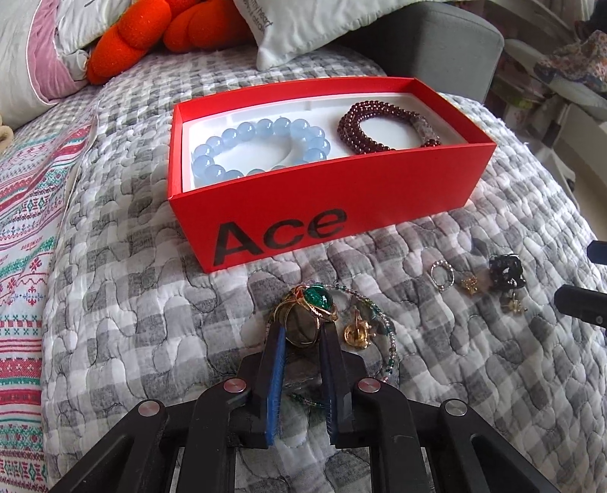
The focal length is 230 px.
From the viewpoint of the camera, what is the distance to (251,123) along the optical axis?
15.6 centimetres

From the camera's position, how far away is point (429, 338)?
0.414 feet

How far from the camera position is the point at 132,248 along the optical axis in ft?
0.501

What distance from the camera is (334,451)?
97mm

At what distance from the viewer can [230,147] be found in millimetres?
149

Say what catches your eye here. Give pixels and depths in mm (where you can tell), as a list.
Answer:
- green bead bracelet (383, 327)
- gold earring (357, 334): 128 mm
- silver ring (442, 275)
- green stone (318, 297): 133 mm
- black ornament (505, 269): 132 mm
- blue bead bracelet (262, 147)

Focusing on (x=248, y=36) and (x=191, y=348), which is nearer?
(x=191, y=348)

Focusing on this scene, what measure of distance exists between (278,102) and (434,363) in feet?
0.594

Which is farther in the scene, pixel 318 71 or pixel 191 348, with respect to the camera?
pixel 318 71

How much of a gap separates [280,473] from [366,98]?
0.229 meters

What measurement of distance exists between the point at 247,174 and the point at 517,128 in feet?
4.921

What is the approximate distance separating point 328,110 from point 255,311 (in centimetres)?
13.8

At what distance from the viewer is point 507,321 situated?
129mm

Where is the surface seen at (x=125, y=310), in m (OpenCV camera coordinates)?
(-0.100, 0.031, 0.130)

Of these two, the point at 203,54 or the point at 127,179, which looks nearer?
the point at 127,179

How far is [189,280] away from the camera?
0.143 m

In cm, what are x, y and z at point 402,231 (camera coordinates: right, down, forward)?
(6.0, -1.4, 16.5)

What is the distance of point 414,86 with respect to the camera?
17.9 centimetres
